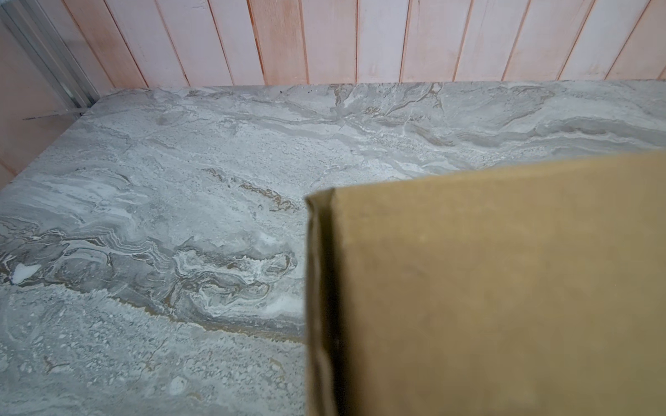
depth from camera for pixel <577, 139>
Answer in centimeters.
=> 30.9 cm
depth from camera for pixel <183, 209>
Answer in centimeters.
=> 27.6 cm
depth from camera for pixel <294, 294>
Answer in centimeters.
=> 21.0 cm
